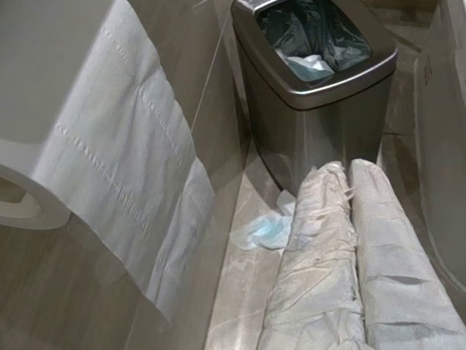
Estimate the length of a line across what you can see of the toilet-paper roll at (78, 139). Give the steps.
Real span ~ 11.0 cm
Edges: (33, 228), (139, 20)
Span in the image = sqrt((139 - 33)**2 + (228 - 20)**2) = 233 px
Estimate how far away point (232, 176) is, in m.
0.828
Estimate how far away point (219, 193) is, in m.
0.764
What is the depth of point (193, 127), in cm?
61.2
